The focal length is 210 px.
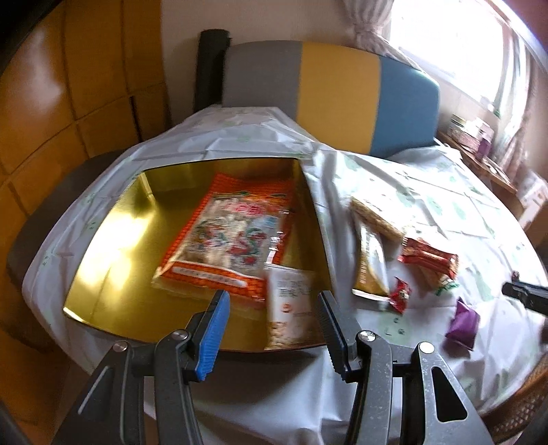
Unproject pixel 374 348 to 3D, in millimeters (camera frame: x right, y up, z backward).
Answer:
(39, -41, -65)

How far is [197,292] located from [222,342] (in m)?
0.061

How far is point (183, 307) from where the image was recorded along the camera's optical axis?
0.199 meters

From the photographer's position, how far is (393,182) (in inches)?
14.88

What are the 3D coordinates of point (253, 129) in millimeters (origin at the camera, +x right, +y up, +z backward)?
(-51, 299, -522)

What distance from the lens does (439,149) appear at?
71.1cm

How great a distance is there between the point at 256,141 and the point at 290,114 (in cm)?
51.1

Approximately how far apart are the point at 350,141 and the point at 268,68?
1.719 feet

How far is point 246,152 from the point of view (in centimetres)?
42.9

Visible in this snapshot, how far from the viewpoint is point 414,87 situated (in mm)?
643

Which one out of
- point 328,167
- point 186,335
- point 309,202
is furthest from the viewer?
point 328,167

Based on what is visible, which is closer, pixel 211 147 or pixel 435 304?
pixel 435 304

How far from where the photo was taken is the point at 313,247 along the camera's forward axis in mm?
228

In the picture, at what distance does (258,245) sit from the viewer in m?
0.235

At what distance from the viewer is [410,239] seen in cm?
22.9

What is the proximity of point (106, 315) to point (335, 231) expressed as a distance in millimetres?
317

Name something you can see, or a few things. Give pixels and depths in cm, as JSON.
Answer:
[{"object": "large orange snack bag", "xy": [229, 240], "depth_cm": 23.7}, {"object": "gold tin box", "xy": [112, 260], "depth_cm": 23.4}, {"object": "gold sachet", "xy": [370, 267], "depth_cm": 22.1}, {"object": "small white packet", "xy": [289, 301], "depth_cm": 18.0}]
